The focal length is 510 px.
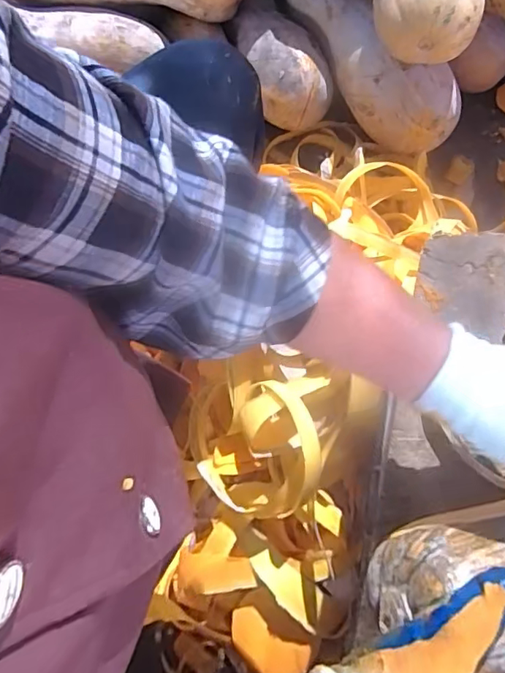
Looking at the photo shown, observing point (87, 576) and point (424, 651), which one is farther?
point (424, 651)

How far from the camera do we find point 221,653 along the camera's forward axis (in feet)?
2.382

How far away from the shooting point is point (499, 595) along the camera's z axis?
0.322 m

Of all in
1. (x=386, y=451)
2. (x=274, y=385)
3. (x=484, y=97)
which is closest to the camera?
(x=386, y=451)

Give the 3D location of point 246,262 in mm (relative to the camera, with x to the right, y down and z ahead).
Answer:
(-2, -44, 284)

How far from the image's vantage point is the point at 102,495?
235 mm

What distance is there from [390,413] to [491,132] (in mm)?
636

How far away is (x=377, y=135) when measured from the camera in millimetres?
761

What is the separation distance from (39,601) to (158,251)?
0.435 ft

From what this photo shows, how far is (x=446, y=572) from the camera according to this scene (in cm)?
34.9

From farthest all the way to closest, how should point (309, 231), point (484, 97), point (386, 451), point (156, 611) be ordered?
point (484, 97), point (156, 611), point (386, 451), point (309, 231)

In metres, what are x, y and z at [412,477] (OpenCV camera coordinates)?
(0.133, 0.105, 0.447)

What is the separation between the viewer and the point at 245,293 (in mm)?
290

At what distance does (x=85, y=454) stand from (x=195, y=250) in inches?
3.77

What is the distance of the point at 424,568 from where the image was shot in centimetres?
35.5

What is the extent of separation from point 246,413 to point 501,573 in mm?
298

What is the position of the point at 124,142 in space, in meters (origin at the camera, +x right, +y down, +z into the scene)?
(-0.053, -0.084, 0.210)

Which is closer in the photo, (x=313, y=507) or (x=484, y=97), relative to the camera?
(x=313, y=507)

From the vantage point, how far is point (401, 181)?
706mm

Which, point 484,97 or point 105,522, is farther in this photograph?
point 484,97

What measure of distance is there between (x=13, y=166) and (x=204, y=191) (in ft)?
0.330

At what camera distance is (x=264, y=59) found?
746 mm

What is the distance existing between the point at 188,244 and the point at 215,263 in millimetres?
22
